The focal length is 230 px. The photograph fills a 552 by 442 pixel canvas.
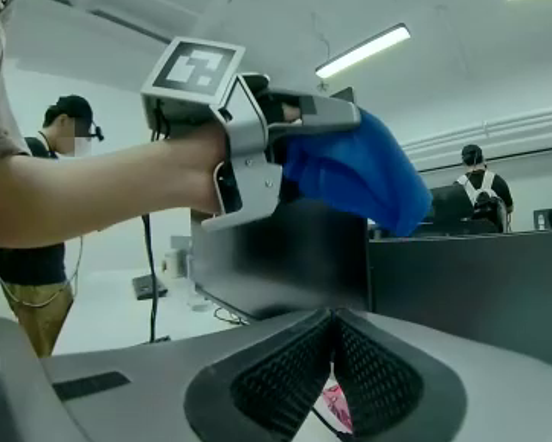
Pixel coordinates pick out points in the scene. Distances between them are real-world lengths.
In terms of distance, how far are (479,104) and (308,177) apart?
11.034 feet

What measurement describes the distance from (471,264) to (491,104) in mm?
3210

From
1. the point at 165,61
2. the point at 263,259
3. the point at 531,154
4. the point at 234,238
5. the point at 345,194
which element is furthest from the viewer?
the point at 531,154

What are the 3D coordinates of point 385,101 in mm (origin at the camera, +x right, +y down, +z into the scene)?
(1659, -1896, 3037)

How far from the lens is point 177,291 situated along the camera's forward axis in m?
1.14

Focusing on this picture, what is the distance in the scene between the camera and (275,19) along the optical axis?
7.103 ft

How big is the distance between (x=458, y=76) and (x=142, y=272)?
409.3cm

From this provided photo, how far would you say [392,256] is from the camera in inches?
14.41

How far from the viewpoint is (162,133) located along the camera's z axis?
7.60 inches

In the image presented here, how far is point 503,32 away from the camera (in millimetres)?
1325

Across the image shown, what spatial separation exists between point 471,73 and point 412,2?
1.31 metres

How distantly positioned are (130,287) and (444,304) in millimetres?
1376

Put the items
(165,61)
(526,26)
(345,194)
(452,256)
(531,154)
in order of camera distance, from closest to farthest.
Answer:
(165,61) < (345,194) < (452,256) < (526,26) < (531,154)

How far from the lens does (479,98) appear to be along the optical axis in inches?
75.94

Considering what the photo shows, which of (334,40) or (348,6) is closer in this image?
(348,6)

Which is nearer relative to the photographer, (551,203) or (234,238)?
(234,238)

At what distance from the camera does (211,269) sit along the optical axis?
60.4 centimetres

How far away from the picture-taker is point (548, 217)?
4.808ft

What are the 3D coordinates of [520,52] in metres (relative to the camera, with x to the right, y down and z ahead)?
(2.960, -2.104, 1.359)

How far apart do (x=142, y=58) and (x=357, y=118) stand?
3.21 meters

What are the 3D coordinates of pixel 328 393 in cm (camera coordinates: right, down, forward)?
(6.6, 27.0, 31.3)

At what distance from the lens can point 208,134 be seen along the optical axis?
18.1cm

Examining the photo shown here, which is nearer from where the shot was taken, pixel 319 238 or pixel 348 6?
pixel 319 238
